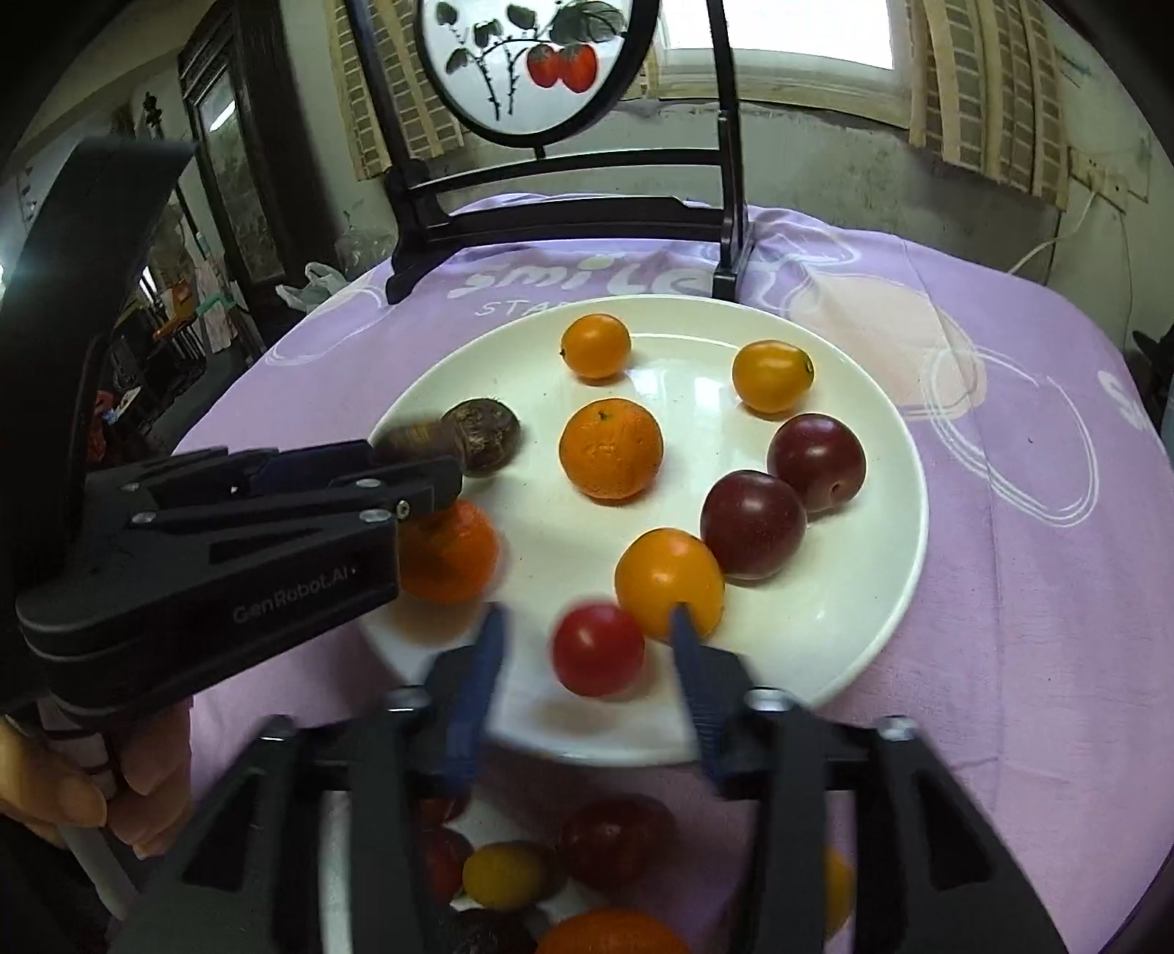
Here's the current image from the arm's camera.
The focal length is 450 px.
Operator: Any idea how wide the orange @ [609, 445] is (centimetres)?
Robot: Approx. 4.4 cm.
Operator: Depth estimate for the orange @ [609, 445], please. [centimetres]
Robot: Approx. 17.8 cm.
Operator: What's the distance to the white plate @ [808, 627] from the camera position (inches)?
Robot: Approx. 5.6 in.
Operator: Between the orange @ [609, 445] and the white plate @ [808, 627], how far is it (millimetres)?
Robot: Approx. 103 mm.
